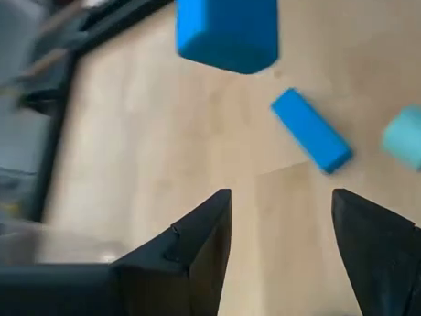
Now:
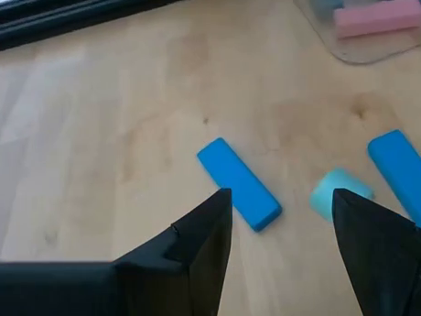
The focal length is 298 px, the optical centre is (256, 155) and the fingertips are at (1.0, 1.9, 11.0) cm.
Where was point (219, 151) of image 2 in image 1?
[291, 102]
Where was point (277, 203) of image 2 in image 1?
[347, 147]
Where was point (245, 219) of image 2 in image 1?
[317, 162]
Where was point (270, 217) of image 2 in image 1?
[339, 161]
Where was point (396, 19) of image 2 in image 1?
out of view
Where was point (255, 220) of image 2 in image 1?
[325, 164]
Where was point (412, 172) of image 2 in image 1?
out of view
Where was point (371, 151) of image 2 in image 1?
out of view
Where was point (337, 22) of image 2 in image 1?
out of view
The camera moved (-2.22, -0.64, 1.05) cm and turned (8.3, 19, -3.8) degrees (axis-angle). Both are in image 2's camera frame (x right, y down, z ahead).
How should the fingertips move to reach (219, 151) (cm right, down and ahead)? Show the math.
Match in image 1: (291, 102)
Lens distortion: small
With the camera's turn undone = (291, 102) rotated by (-8.3, -19, 3.8) degrees = (193, 145)
Shift in x = 193 - 219 = -26 px
Pixels from centre = 193 - 256 = -63 px
Depth = (focal length * move right - pixels from centre * move ahead) / shift = (298 * (-2.22) - (-63) * 1.05) / (-26) = (-661.56 - (-66.15)) / (-26) = -595.41 / (-26) = 22.9 cm
Right of the camera = (x - centre x) * depth / focal length = (219 - 256) * 22.9 / 298 = -2.8 cm
Down from the camera = (y - centre y) * depth / focal length = (151 - 155) * 22.9 / 298 = -0.3 cm
From the fingertips = (right, down, depth) - fingertips = (-2.8, -0.3, 22.9) - (1.0, 1.9, 11.0) = (-3.8, -2.2, 11.9) cm
Between the fingers? no
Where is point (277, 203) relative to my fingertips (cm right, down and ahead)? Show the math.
Match in image 1: (347, 147)
Lens distortion: small
With the camera's turn undone = (347, 147) rotated by (-8.3, -19, 3.8) degrees = (245, 193)
Shift in x = 245 - 277 = -32 px
Pixels from centre = 245 - 256 = -11 px
Depth = (focal length * move right - pixels from centre * move ahead) / shift = (298 * (-2.22) - (-11) * 1.05) / (-32) = (-661.56 - (-11.55)) / (-32) = -650.01 / (-32) = 20.3 cm
Right of the camera = (x - centre x) * depth / focal length = (277 - 256) * 20.3 / 298 = 1.4 cm
Down from the camera = (y - centre y) * depth / focal length = (203 - 155) * 20.3 / 298 = 3.3 cm
From the fingertips = (right, down, depth) - fingertips = (1.4, 3.3, 20.3) - (1.0, 1.9, 11.0) = (0.4, 1.4, 9.3) cm
Between the fingers? no
